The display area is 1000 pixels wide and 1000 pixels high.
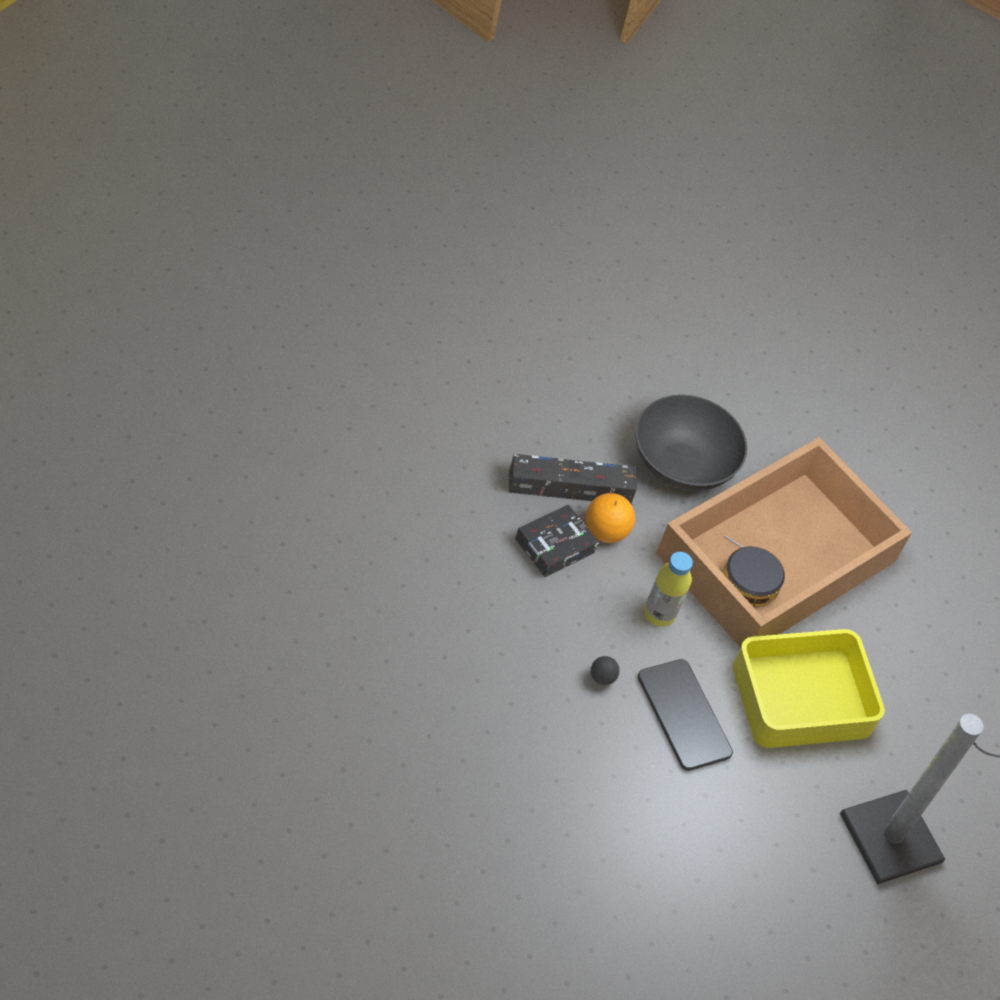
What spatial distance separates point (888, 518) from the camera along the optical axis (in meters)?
2.86

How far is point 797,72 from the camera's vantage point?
11.548ft

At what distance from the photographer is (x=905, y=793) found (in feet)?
8.74

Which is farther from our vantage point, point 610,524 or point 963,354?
point 963,354

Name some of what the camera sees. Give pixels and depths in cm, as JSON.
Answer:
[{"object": "box", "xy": [570, 478], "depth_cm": 285.2}]

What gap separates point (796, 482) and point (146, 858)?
111.9 cm

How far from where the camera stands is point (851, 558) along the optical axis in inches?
114.06

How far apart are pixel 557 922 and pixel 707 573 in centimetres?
55.1

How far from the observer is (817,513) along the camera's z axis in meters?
2.94

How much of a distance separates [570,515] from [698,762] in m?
0.41

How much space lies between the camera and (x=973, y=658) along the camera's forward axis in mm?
2831

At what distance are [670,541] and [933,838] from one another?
0.54 m

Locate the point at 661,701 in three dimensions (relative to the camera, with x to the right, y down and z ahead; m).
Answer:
(0.219, 0.273, 2.694)

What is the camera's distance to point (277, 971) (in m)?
2.39

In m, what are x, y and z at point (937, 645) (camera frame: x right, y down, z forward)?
(0.623, 0.207, 2.834)

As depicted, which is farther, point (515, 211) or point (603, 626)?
point (515, 211)

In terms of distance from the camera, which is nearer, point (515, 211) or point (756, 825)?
point (756, 825)

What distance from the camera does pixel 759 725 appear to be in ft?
8.75
